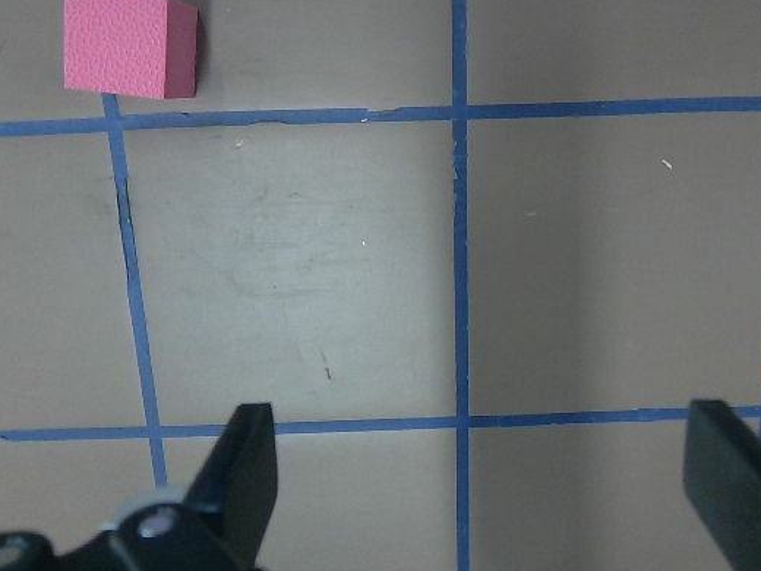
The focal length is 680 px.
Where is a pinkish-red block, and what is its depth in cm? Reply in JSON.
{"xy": [129, 40], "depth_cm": 40.6}
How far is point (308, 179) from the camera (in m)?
0.49
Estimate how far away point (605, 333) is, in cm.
52.5
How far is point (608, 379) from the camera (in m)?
0.54
